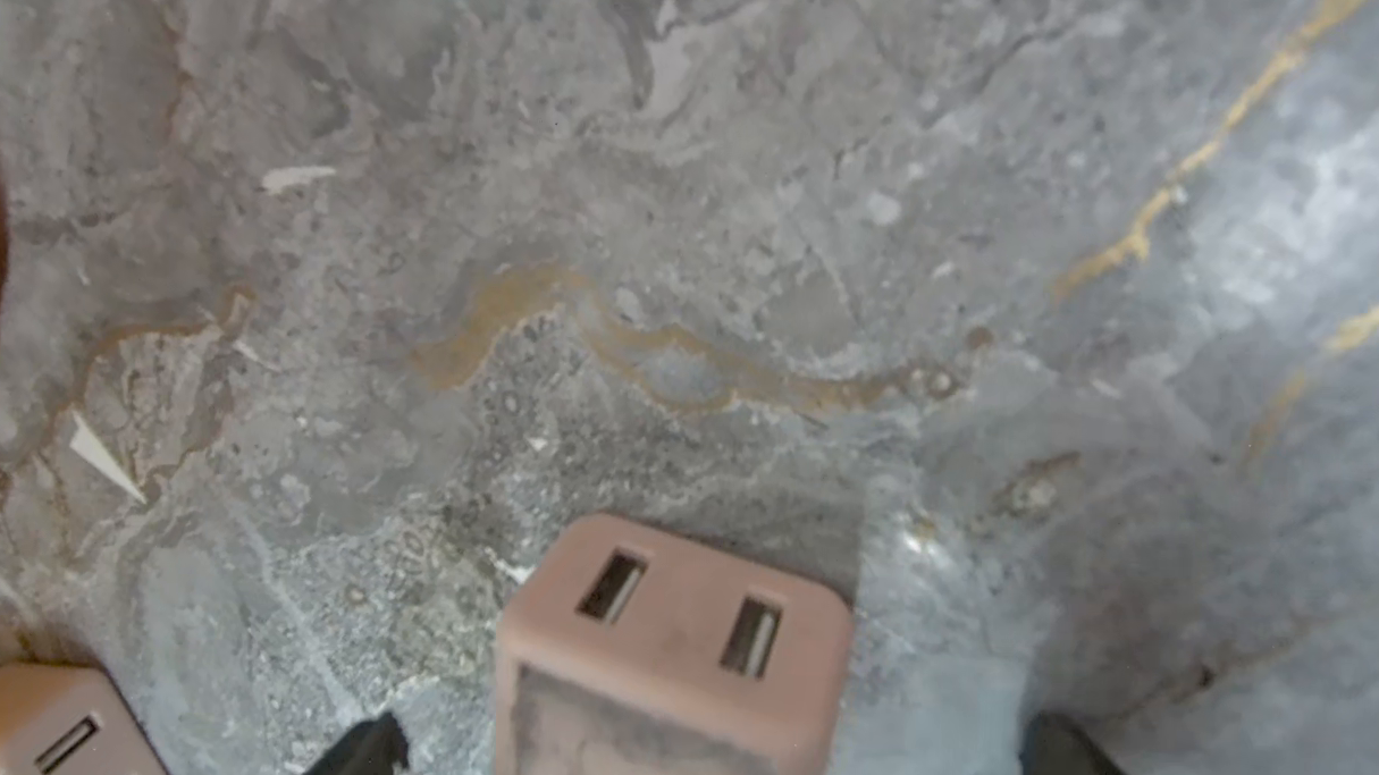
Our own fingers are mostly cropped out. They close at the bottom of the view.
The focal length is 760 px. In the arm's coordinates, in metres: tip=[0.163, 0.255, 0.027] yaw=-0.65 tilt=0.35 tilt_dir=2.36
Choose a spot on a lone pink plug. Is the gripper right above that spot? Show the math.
Lone pink plug: at (654, 757)
Where the gripper would land: (734, 769)
Offset right in the picture ≈ -0.007 m
Offset up in the picture ≈ 0.010 m
Picture right, in the arm's axes = (cos(yaw), sin(yaw)) = (cos(-0.65), sin(-0.65)) = (0.796, -0.605)
Picture up, in the arm's axes = (-sin(yaw), cos(yaw)) = (0.605, 0.796)
Move = offset right × picture right + offset up × picture up = -0.007 × (0.796, -0.605) + 0.010 × (0.605, 0.796) = (0.000, 0.012) m
New position = tip + move = (0.163, 0.255) + (0.000, 0.012) = (0.163, 0.267) m
Distance to move = √(0.000² + 0.012²) = 0.012 m
Lined up (within 0.02 m)? 0.012 < 0.02, so yes
